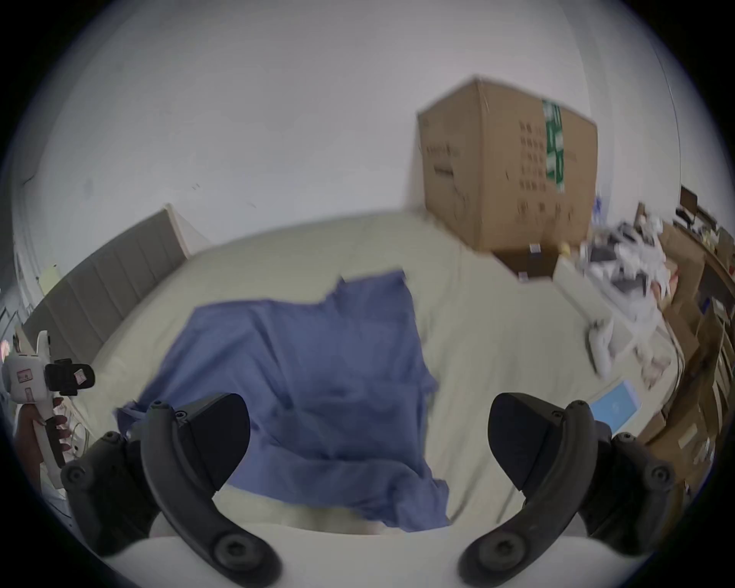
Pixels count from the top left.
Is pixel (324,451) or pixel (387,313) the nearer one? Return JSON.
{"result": "pixel (324,451)"}
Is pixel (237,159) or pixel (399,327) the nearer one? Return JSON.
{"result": "pixel (399,327)"}
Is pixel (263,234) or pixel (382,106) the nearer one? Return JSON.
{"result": "pixel (382,106)"}
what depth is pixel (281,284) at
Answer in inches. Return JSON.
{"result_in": 22.3}
